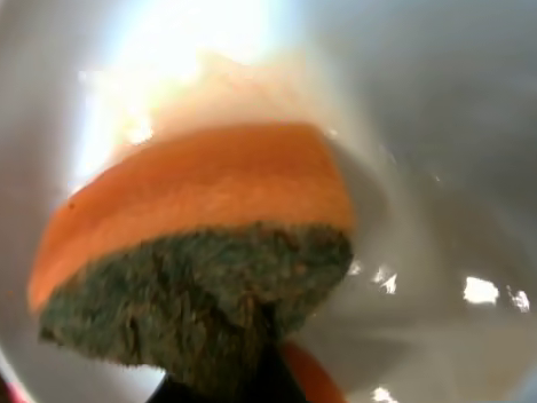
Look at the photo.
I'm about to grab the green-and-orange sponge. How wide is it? 0.062 meters
